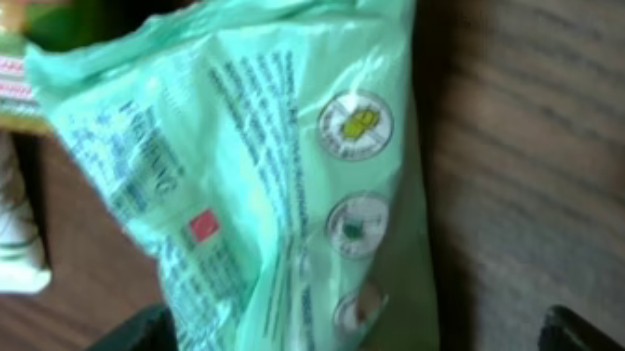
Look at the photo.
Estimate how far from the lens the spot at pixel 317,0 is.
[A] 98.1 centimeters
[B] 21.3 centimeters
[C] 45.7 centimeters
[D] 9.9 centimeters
[D]
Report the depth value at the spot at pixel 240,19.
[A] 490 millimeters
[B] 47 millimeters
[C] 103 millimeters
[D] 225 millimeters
[C]
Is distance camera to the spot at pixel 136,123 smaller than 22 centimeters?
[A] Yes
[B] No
[A]
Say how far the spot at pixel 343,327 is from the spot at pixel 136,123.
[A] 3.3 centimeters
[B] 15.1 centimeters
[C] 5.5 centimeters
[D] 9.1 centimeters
[C]
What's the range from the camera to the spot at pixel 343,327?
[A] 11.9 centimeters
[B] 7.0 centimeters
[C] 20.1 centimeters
[A]
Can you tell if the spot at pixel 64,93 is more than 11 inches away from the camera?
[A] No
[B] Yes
[A]
